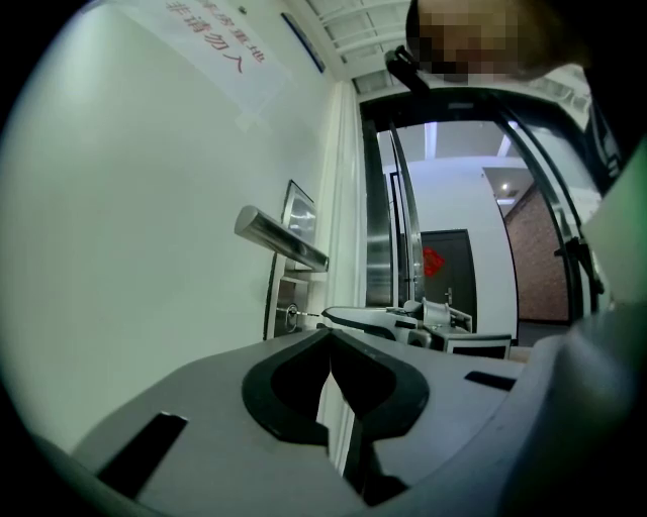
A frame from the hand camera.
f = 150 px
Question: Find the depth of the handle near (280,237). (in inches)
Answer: 4.4in

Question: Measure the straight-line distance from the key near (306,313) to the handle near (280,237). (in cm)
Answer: 15.5cm

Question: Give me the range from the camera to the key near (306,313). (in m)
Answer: 0.228m

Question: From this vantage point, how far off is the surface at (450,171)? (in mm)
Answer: 3109mm

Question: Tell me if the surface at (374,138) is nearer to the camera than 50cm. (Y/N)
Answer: N

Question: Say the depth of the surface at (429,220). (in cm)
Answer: 365.6cm

